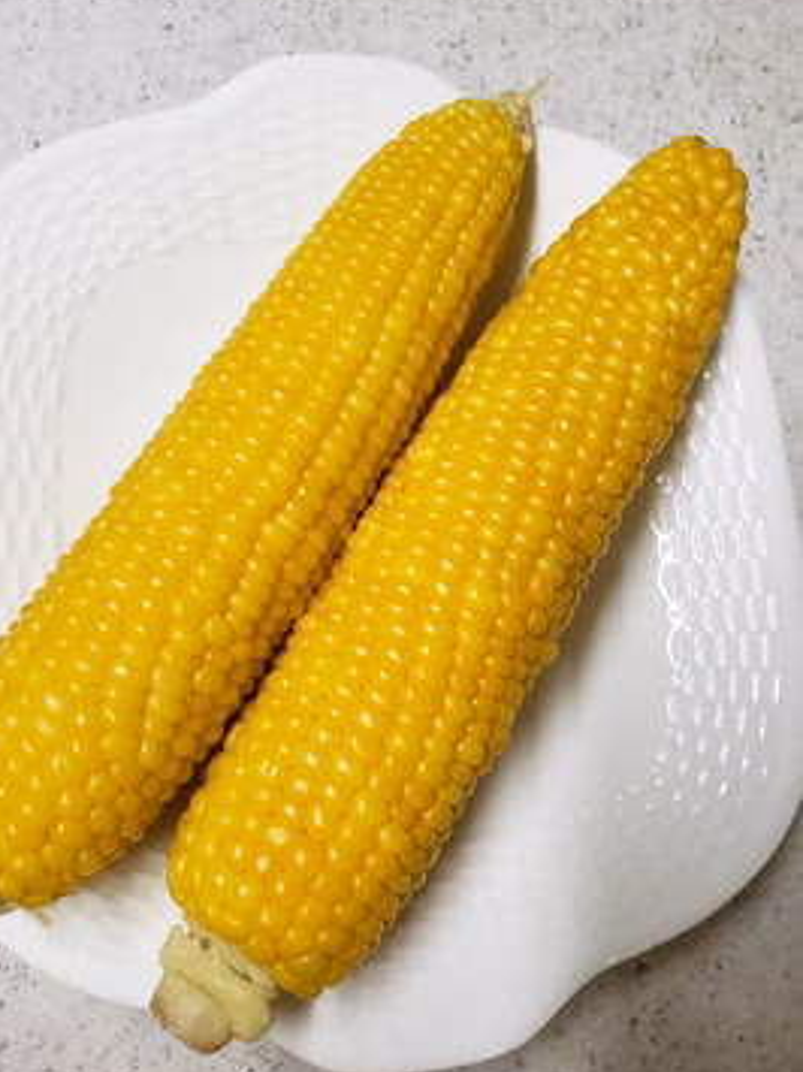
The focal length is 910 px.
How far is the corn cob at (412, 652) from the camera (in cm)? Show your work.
Edges: (728, 152), (182, 1043)
True size ≈ 22.6 cm
Apparent size = √((728 - 182)² + (1043 - 152)²) = 1045 px
Depth = focal length × true size / apparent size = 910 × 22.6 / 1045 = 19.7 cm
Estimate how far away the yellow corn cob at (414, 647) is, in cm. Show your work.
Edges: (718, 146), (188, 1042)
True size ≈ 22.5 cm
Apparent size = √((718 - 188)² + (1042 - 146)²) = 1041 px
Depth = focal length × true size / apparent size = 910 × 22.5 / 1041 = 19.7 cm
